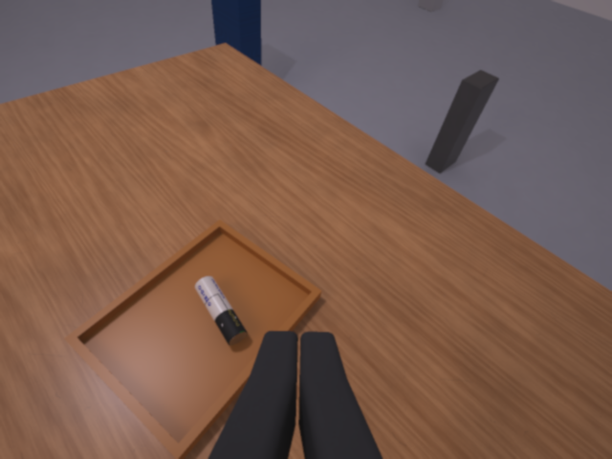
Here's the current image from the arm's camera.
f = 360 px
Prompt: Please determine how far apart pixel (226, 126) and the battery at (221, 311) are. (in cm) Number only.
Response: 23.4

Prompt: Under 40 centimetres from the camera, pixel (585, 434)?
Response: yes

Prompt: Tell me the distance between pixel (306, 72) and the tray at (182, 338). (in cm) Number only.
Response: 213.1

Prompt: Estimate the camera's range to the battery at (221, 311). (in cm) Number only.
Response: 23.6

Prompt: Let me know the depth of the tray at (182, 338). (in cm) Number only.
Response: 23.6

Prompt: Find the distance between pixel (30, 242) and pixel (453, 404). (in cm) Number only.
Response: 32.9

